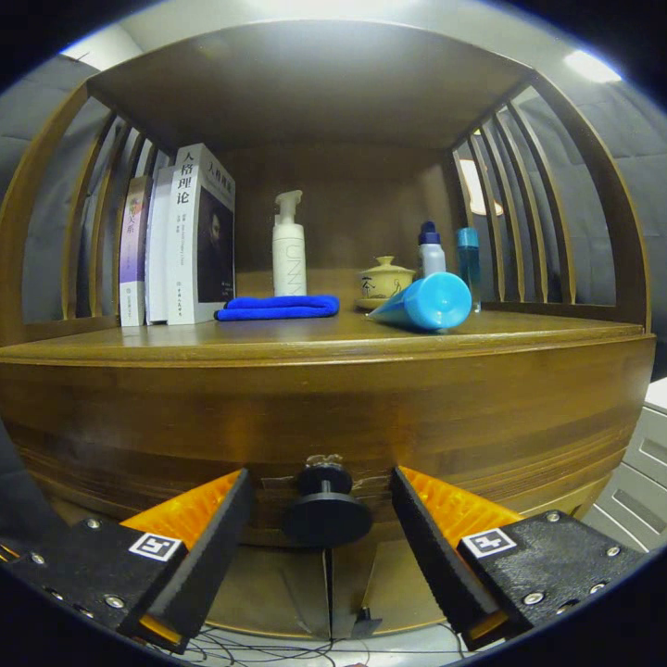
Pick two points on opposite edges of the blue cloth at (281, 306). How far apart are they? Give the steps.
Real span ≈ 13.4 cm
Edge pixels: (220, 309), (339, 305)
Span in the image = √((339 - 220)² + (309 - 305)²) = 119 px
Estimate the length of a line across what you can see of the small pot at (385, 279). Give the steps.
Real span ≈ 6.9 cm
Edge pixels: (359, 277), (413, 277)
Span in the image = 413 - 359 = 54 px
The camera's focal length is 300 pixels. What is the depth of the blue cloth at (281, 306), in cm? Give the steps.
Distance = focal length × real span / span in the image = 300 × 13.4 / 119 = 33.8 cm
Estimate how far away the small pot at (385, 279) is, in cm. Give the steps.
Distance = focal length × real span / span in the image = 300 × 6.9 / 54 = 38.3 cm
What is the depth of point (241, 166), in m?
0.437
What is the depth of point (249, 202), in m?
0.449
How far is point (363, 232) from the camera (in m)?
0.463
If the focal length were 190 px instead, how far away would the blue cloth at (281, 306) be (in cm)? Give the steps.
Distance = focal length × real span / span in the image = 190 × 13.4 / 119 = 21.4 cm
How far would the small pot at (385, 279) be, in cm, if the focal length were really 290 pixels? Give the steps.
Distance = focal length × real span / span in the image = 290 × 6.9 / 54 = 37.1 cm
